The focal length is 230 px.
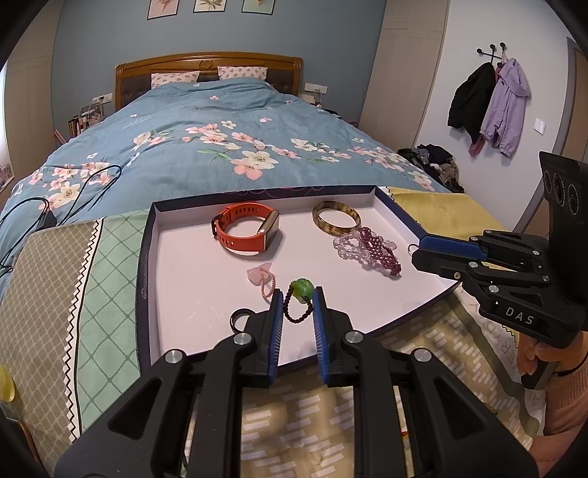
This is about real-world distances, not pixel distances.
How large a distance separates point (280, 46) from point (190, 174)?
2.080 meters

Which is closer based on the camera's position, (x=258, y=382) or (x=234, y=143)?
(x=258, y=382)

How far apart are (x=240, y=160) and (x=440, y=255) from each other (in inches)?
18.58

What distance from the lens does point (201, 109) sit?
94.8 cm

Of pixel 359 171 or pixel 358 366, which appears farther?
pixel 359 171

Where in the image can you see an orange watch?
[244,232]

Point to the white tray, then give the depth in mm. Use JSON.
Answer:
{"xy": [151, 256], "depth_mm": 177}

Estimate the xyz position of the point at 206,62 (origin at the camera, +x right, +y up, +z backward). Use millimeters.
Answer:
(-800, 1542, -1441)

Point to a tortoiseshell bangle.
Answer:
(336, 223)

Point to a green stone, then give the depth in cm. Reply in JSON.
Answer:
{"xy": [302, 289], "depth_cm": 12.7}

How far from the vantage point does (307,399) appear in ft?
0.404

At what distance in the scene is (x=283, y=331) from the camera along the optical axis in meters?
0.161

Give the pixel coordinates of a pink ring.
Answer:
[263, 278]

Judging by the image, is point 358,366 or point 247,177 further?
point 247,177

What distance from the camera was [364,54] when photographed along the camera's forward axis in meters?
1.835

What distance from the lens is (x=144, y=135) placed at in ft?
1.958

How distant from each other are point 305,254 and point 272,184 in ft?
0.905

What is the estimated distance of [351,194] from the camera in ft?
1.010

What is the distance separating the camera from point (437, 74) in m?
1.283

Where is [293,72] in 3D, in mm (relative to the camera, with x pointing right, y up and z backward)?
(-34, 1579, -1762)

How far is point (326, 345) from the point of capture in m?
0.076

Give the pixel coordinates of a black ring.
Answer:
(241, 318)

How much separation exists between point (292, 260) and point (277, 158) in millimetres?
423
